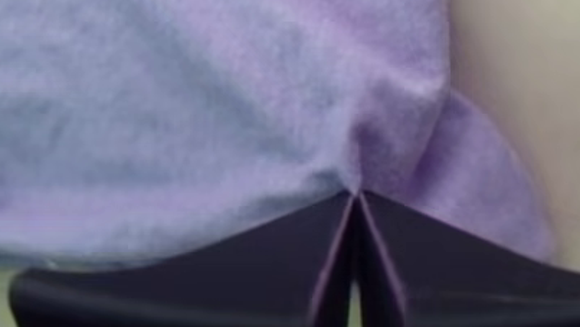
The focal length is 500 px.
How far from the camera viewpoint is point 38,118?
215 mm

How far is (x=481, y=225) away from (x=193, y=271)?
0.10 m

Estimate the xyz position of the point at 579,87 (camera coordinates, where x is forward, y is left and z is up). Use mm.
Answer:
(137, -92, 22)

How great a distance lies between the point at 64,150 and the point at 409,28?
0.16m

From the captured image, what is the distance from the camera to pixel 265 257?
65 mm

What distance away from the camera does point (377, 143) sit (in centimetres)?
12.8

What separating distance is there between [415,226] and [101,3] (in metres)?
0.17

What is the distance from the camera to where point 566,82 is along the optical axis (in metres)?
0.14

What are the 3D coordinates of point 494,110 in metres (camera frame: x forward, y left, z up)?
(0.152, -0.067, 0.016)

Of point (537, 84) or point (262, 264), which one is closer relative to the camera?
point (262, 264)

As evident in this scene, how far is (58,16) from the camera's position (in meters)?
0.20

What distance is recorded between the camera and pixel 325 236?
0.244ft

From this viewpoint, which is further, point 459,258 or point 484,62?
point 484,62

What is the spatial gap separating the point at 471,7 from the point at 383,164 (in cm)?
6.7

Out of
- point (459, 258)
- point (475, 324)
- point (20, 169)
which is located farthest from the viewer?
point (20, 169)

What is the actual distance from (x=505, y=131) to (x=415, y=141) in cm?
4.1

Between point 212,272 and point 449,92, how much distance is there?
0.363ft

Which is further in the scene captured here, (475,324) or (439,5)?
(439,5)

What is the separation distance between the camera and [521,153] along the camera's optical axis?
148 mm

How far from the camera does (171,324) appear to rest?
0.135 feet

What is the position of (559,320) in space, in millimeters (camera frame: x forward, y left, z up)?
(37, -22, -15)

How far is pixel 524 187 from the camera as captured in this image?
14.1 cm

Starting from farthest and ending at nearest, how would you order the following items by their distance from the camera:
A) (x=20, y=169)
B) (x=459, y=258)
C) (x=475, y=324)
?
(x=20, y=169) > (x=459, y=258) > (x=475, y=324)
